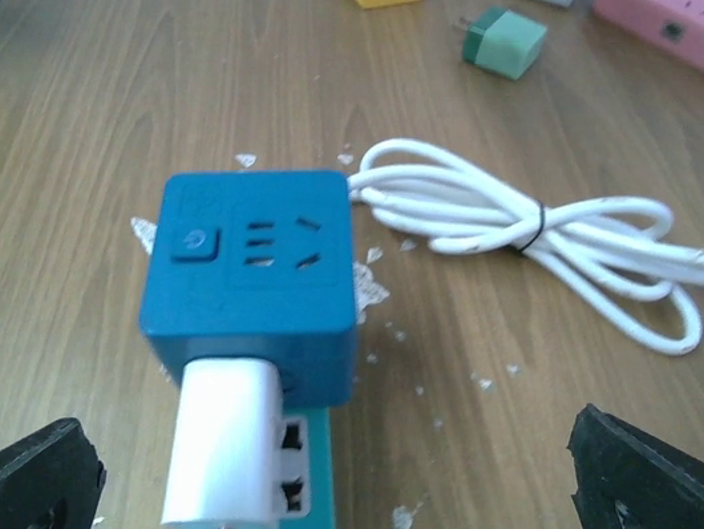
Assess if the surface at x=90, y=138 is at a larger distance from the camera than the surface at x=106, y=32.
A) No
B) Yes
=> A) No
How much extra depth does the surface at x=393, y=238 have over the surface at x=306, y=428?
A) 5.6cm
B) 9.4cm
C) 3.4cm
D) 15.7cm
=> B) 9.4cm
Range to the surface at x=598, y=133?
A) 33.8cm
B) 21.9cm
C) 14.2cm
=> A) 33.8cm
What's the camera's distance to the surface at x=205, y=210?
A) 15.7cm
B) 8.8cm
=> A) 15.7cm
From this vantage point, how far off is the surface at x=383, y=258?
A) 14.4cm
B) 26.6cm
=> B) 26.6cm
